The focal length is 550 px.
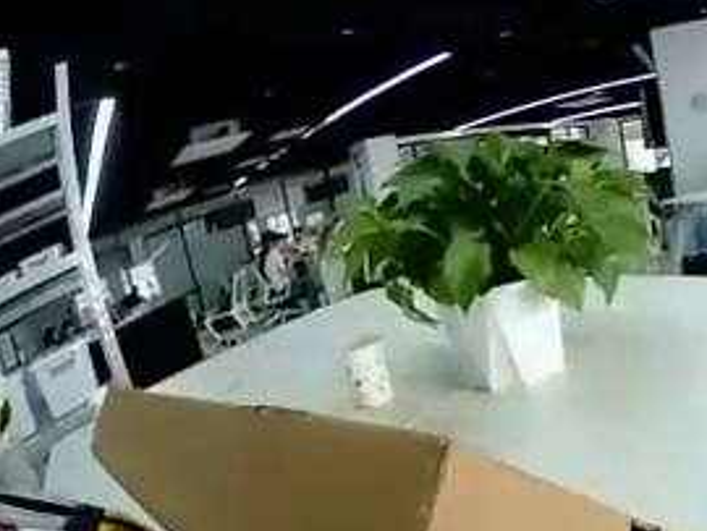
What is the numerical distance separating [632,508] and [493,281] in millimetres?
310

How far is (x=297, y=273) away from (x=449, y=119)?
253.6 cm

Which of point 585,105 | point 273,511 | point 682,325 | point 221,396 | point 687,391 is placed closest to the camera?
point 273,511

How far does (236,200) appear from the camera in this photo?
7.140 meters

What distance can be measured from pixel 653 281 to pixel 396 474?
3.473ft

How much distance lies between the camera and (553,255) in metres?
0.544

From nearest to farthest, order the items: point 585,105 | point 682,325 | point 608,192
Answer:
point 608,192, point 682,325, point 585,105

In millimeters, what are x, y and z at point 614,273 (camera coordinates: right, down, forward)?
(299, 2, 594)

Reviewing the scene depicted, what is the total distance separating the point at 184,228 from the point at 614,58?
5.328m

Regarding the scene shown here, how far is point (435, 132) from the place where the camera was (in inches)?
262.49

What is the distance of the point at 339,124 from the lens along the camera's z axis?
695.0 centimetres

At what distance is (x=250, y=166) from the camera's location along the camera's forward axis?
23.341 ft

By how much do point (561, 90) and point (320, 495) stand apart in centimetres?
650.3

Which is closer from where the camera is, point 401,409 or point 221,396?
point 401,409

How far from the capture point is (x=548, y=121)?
606.2 centimetres

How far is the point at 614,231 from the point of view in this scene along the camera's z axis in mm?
541

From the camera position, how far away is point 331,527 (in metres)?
0.089

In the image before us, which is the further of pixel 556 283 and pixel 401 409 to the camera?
pixel 401 409

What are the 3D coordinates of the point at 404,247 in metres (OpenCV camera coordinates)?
(0.057, -0.020, 0.626)

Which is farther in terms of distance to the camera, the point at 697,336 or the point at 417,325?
the point at 417,325

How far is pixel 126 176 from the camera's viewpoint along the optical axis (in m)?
6.480

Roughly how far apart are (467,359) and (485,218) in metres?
0.184

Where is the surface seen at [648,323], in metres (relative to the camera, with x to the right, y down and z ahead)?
(0.430, 0.075, 0.730)
